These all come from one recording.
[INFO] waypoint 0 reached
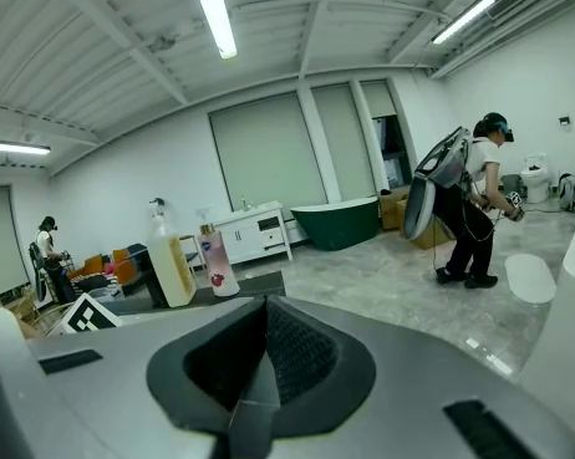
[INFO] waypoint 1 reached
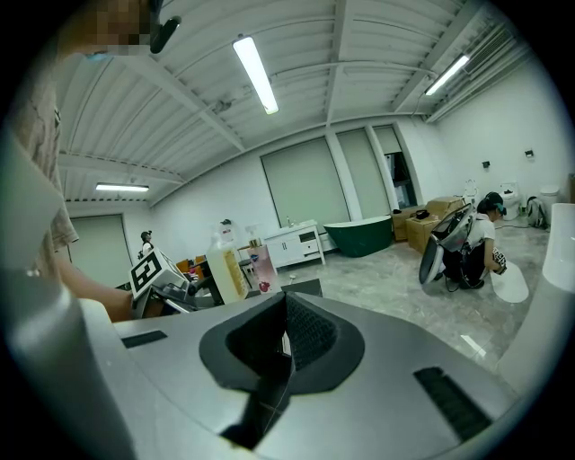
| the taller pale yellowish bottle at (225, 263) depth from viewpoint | 1.4 feet |
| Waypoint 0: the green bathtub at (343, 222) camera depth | 7.9 feet |
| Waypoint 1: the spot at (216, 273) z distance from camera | 1.4 feet |
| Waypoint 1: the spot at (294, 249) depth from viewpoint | 8.0 feet |
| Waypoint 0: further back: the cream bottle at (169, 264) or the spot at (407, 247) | The spot at (407, 247) |
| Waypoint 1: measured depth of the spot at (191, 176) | 9.8 feet |
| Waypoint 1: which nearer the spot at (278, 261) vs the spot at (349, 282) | The spot at (349, 282) |
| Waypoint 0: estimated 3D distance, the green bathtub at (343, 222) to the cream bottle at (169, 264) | 7.3 feet |
